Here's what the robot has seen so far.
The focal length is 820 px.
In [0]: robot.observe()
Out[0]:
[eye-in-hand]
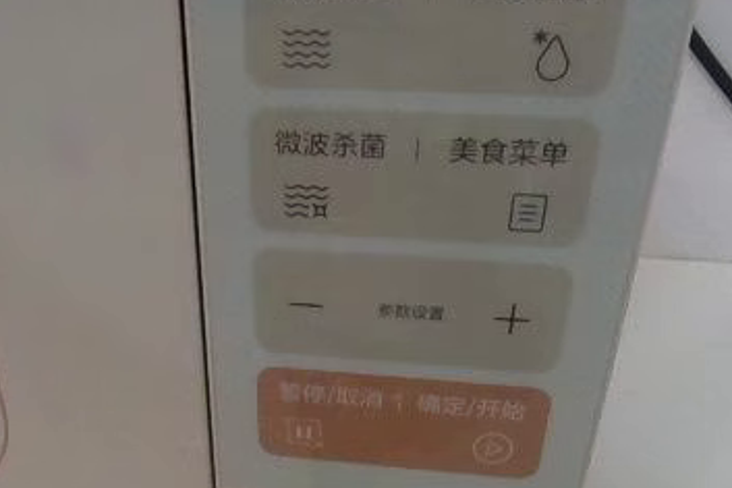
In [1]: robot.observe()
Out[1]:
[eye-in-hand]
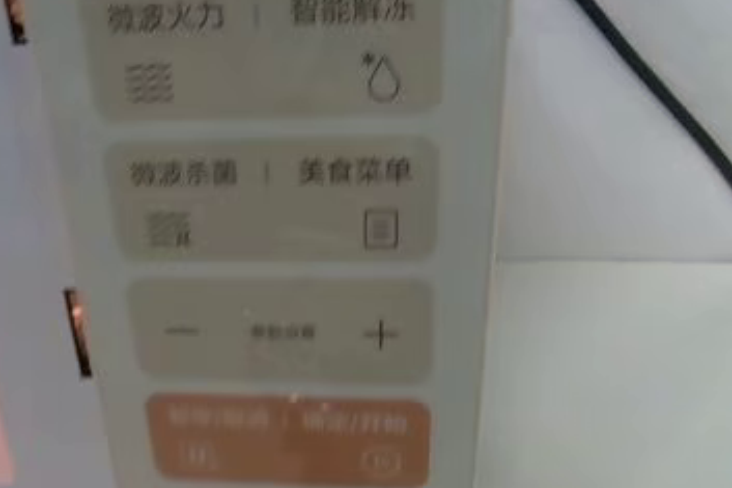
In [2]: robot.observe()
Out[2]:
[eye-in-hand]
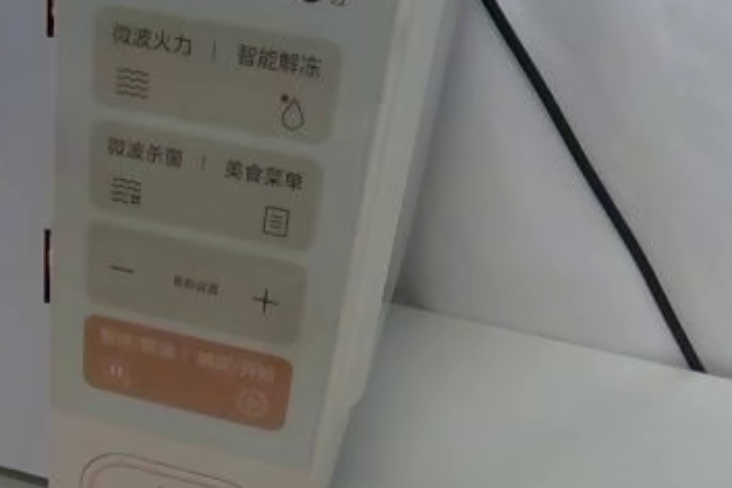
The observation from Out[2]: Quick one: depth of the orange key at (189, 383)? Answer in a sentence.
It's about 22.4cm away.

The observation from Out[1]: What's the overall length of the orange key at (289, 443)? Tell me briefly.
Around 5.9cm, longest side.

